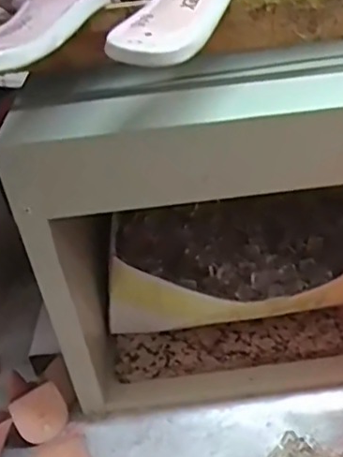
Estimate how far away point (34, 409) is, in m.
0.514
